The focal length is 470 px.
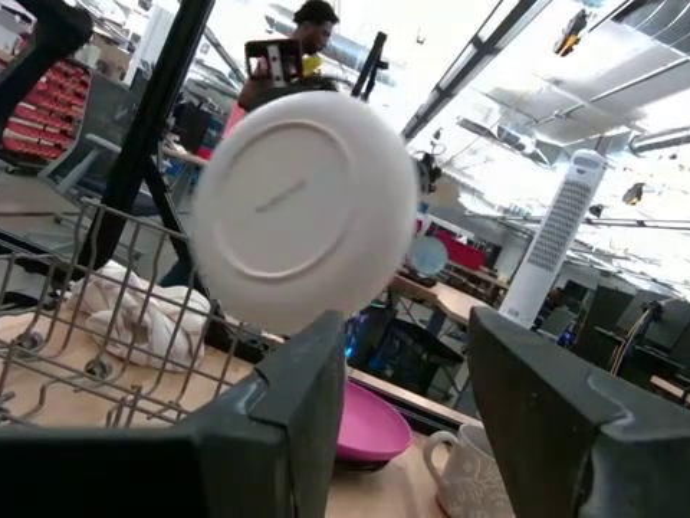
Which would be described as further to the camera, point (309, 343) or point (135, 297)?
point (135, 297)

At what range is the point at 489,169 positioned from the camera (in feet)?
18.55

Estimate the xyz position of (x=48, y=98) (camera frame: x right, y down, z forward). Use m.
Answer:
(-2.284, -1.235, 3.621)

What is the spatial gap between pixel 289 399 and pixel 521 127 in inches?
240.93

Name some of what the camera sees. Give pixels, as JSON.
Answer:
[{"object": "raised foot ring", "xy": [304, 210]}]

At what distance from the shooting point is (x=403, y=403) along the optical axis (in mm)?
830

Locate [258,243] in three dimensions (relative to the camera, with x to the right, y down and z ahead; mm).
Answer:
(-65, -11, 355)

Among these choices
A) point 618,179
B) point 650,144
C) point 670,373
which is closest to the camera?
point 670,373

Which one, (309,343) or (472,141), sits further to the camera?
(472,141)

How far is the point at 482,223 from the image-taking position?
5571 millimetres

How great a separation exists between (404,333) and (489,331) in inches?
112.17

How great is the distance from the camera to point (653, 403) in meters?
0.06

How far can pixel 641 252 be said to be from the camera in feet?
17.45

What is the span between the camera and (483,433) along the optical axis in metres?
0.61

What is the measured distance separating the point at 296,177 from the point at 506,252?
5491 millimetres

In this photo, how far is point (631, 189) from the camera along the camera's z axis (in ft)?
16.86

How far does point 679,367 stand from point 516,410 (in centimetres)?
427.1

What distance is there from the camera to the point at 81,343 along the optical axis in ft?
1.79
